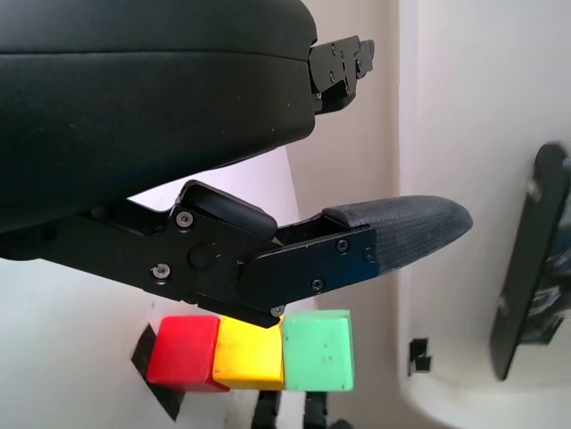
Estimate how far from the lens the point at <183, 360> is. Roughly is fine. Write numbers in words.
Twenty-four centimetres
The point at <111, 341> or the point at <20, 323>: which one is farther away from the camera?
The point at <111, 341>
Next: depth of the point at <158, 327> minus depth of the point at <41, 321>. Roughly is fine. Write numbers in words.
Nine centimetres
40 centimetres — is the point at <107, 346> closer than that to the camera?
Yes
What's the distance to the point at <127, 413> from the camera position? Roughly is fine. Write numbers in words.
Twenty-one centimetres
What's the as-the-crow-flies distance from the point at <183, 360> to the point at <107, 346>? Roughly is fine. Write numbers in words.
Five centimetres
